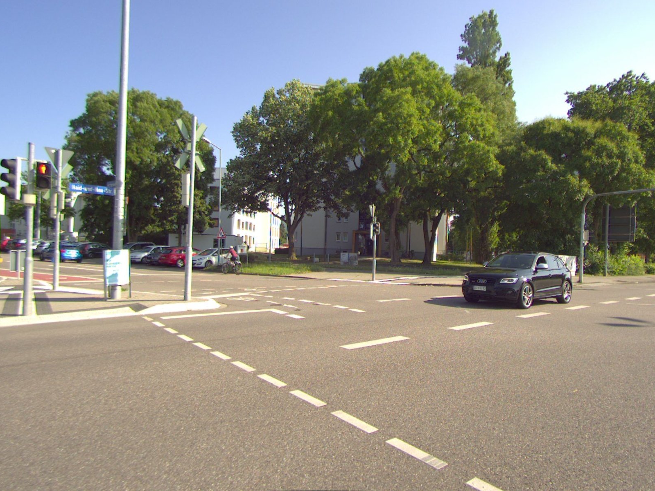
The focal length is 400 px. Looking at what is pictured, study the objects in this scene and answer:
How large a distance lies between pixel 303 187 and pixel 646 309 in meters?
35.0

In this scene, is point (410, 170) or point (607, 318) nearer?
point (607, 318)

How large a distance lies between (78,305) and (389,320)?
23.5 ft

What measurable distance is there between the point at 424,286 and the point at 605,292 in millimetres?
7684

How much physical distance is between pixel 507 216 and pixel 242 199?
24889mm

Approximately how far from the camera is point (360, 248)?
210 ft

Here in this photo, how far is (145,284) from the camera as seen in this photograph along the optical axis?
1500 cm

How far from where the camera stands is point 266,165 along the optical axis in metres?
36.6

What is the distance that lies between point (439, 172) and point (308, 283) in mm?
18538

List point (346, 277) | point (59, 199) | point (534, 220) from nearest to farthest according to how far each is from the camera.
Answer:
point (59, 199)
point (346, 277)
point (534, 220)

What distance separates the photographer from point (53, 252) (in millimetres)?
13104

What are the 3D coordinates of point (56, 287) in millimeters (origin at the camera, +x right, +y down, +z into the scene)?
(-8937, 1340, 13135)

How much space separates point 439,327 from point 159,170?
56.6 m

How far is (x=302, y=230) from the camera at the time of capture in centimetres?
5629

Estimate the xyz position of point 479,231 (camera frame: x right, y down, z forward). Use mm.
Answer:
(19542, -1734, 52114)

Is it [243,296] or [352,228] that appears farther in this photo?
[352,228]

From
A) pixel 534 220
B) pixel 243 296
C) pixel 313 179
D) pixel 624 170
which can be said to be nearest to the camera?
pixel 243 296

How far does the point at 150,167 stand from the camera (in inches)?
2261

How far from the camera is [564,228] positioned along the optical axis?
104 feet

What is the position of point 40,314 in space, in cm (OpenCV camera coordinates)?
(-594, 136, 824)

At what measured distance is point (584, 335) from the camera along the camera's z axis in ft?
25.2

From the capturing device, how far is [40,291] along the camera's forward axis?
12.1 m

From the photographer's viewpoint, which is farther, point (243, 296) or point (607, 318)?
point (243, 296)
